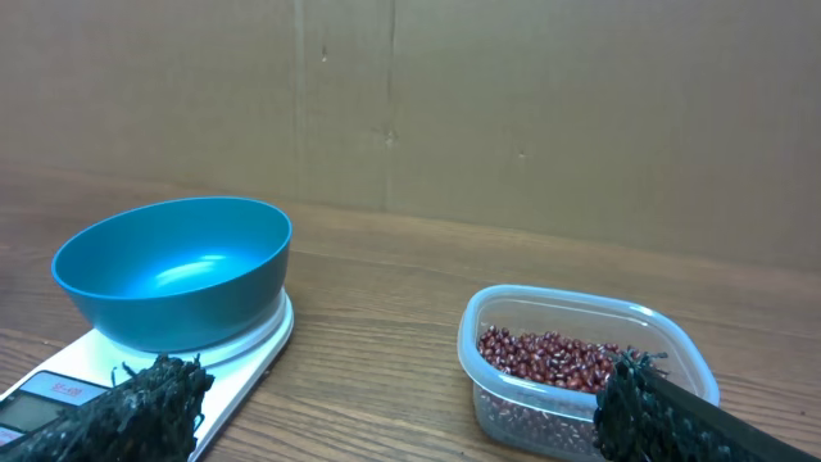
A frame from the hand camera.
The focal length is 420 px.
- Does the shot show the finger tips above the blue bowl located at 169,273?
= no
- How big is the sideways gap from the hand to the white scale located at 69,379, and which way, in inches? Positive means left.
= 9.6
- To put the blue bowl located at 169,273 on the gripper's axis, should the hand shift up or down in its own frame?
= down
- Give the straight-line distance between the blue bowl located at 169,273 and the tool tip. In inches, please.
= 14.3
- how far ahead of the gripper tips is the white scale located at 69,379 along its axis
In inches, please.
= 6.0
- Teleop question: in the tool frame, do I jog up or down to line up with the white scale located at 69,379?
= down
